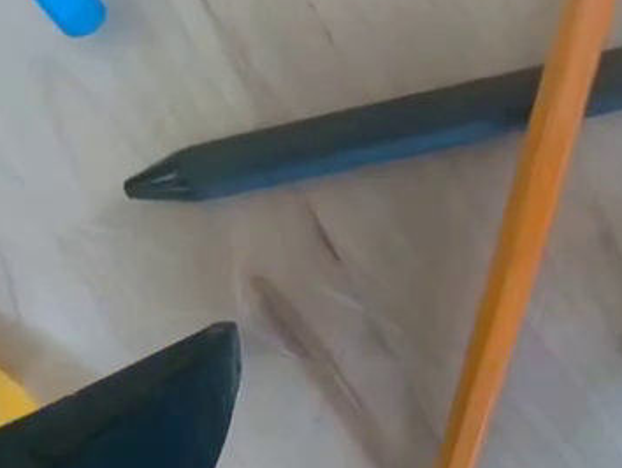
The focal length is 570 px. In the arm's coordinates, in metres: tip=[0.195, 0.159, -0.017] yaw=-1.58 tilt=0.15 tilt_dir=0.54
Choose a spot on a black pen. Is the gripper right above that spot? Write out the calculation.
Black pen: at (408, 120)
Where the gripper would land: (443, 349)
Gap right in the picture: about -0.006 m
Gap up in the picture: about 0.043 m
Picture right, in the arm's axes = (cos(yaw), sin(yaw)) = (cos(-1.58), sin(-1.58)) = (-0.009, -1.000)
Picture up, in the arm's axes = (-sin(yaw), cos(yaw)) = (1.000, -0.009)
Move = gap right * picture right + gap up * picture up = -0.006 * (-0.009, -1.000) + 0.043 * (1.000, -0.009) = (0.043, 0.006) m
New position = tip + move = (0.195, 0.159) + (0.043, 0.006) = (0.238, 0.165) m
Distance to move = sqrt(0.043^2 + 0.006^2) = 0.043 m
Lined up (within 0.02 m)? 0.043 >= 0.02, so no
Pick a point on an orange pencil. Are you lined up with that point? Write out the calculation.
Orange pencil: at (517, 271)
Where the gripper would land: (443, 349)
Gap right in the picture: about 0.011 m
Gap up in the picture: about 0.020 m
Picture right, in the arm's axes = (cos(yaw), sin(yaw)) = (cos(-1.58), sin(-1.58)) = (-0.009, -1.000)
Picture up, in the arm's axes = (-sin(yaw), cos(yaw)) = (1.000, -0.009)
Move = gap right * picture right + gap up * picture up = 0.011 * (-0.009, -1.000) + 0.020 * (1.000, -0.009) = (0.020, -0.011) m
New position = tip + move = (0.195, 0.159) + (0.020, -0.011) = (0.215, 0.148) m
Distance to move = sqrt(0.020^2 + (-0.011)^2) = 0.023 m
Lined up (within 0.02 m)? 0.023 >= 0.02, so no
